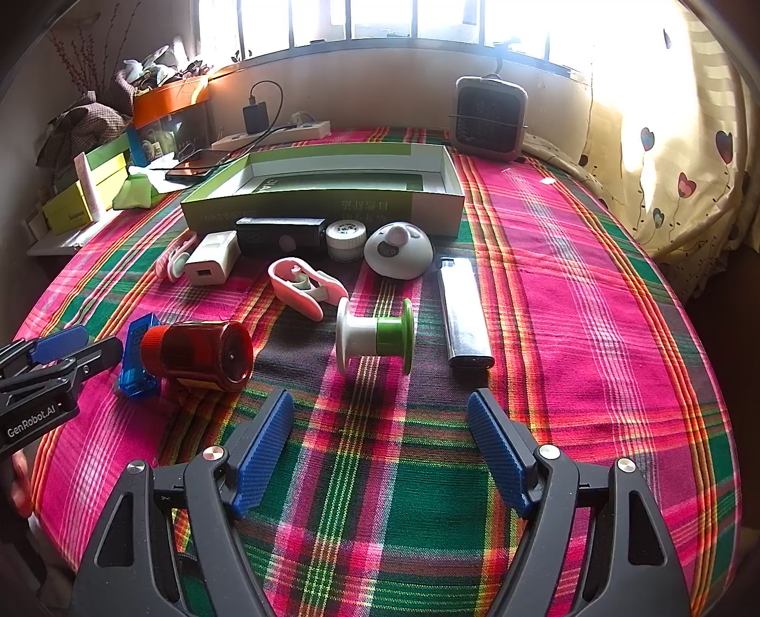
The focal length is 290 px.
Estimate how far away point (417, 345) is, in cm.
14.2
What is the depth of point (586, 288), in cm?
17.1
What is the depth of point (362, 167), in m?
0.307
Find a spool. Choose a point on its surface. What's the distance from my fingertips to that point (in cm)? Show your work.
Where the fingertips would meet: pixel (380, 398), depth ≈ 12.9 cm
Spool: pixel (360, 337), depth ≈ 11.8 cm
Ahead = object depth − fingertip depth = 11.8 − 12.9 = -1.1 cm
Right of the fingertips ≈ -0.8 cm
Down from the fingertips ≈ -2.9 cm
Distance = √(ahead² + right² + down²) = √((-1.1)² + (-0.8)² + (-2.9)²) = 3.2 cm
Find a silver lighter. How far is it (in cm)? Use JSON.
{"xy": [468, 343], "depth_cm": 13.0}
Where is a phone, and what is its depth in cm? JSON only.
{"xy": [199, 165], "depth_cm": 36.4}
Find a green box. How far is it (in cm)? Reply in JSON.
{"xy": [297, 176], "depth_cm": 30.4}
